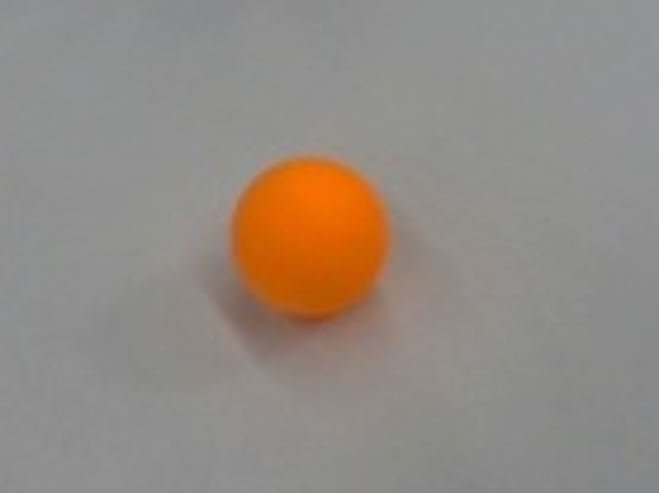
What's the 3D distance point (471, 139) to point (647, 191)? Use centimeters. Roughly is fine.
5
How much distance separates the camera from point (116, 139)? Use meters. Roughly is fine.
0.31
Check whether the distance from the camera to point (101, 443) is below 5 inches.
no
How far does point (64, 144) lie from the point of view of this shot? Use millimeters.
312
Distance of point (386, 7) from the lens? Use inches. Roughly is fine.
14
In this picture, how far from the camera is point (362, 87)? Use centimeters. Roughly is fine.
33
